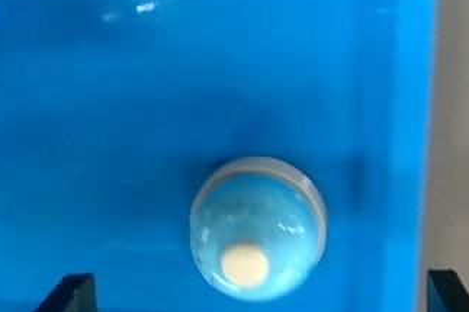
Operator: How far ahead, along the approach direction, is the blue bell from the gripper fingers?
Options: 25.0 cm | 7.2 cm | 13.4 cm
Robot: 7.2 cm
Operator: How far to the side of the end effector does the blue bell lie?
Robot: Left 0.6 cm.
